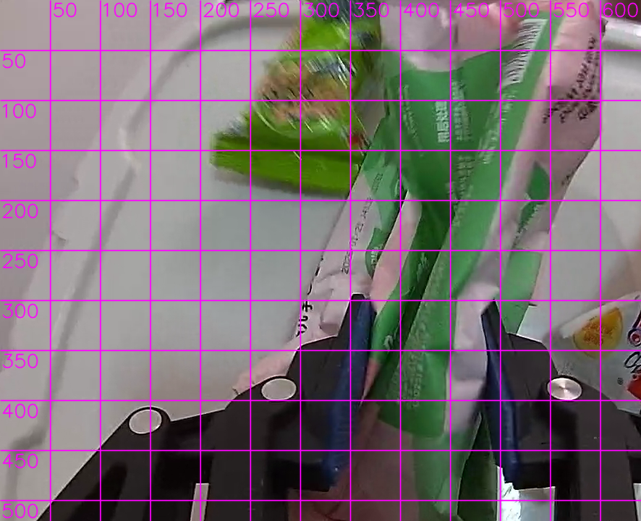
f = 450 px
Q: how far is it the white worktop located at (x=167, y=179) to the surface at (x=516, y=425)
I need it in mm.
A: 203 millimeters
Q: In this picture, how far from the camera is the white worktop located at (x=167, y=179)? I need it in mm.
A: 222 millimeters
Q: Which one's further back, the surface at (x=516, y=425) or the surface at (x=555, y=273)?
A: the surface at (x=555, y=273)
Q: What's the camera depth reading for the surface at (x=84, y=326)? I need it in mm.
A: 197 millimeters
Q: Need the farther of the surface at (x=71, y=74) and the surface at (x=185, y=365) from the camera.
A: the surface at (x=71, y=74)
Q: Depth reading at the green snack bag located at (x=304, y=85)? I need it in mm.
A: 177 millimeters
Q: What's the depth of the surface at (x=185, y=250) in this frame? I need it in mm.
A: 202 millimeters
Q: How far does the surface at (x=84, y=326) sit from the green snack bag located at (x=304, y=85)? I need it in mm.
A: 154 millimeters
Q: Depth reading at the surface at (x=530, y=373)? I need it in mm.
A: 82 millimeters
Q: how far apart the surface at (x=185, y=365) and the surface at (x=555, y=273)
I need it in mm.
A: 156 millimeters
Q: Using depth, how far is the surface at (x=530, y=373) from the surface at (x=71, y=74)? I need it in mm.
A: 595 millimeters
